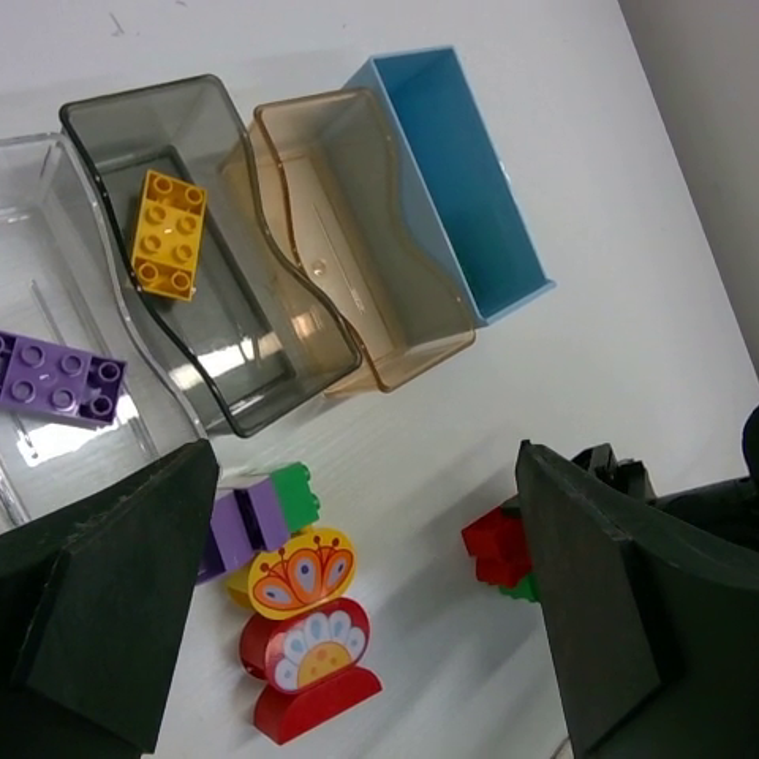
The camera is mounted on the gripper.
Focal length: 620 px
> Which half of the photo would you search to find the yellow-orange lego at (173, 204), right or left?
left
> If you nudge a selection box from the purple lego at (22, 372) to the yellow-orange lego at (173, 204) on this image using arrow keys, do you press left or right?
right
